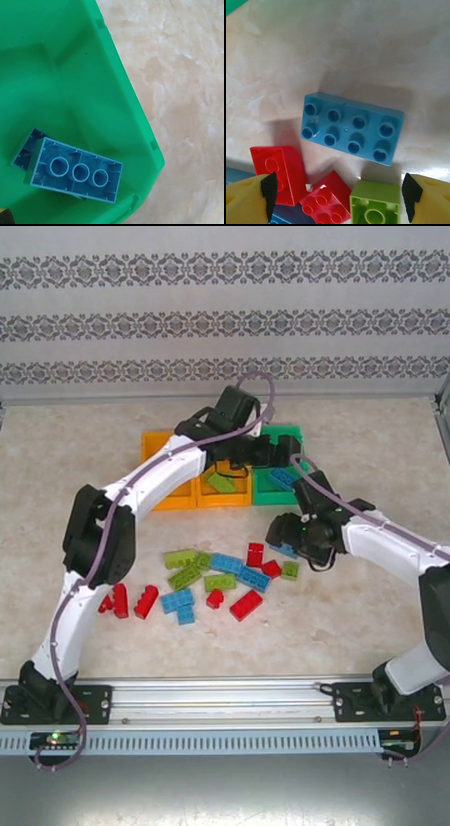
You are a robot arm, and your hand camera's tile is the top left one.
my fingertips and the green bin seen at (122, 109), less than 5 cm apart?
No.
